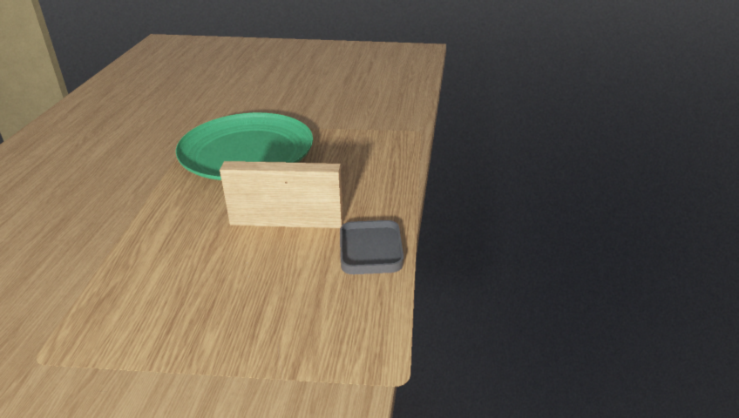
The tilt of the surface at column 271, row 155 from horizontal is 0 deg.
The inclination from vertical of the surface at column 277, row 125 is 69 deg.
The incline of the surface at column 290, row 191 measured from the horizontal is 90 deg.
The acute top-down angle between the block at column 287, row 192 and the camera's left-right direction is 4 deg.
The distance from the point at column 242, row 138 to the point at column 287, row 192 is 31.4 cm.
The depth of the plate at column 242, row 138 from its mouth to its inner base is 2.1 cm.
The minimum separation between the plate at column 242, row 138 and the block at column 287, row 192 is 7.8 cm.
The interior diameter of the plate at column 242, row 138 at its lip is 24.2 cm.
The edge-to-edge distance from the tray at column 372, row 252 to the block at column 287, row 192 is 0.9 cm.
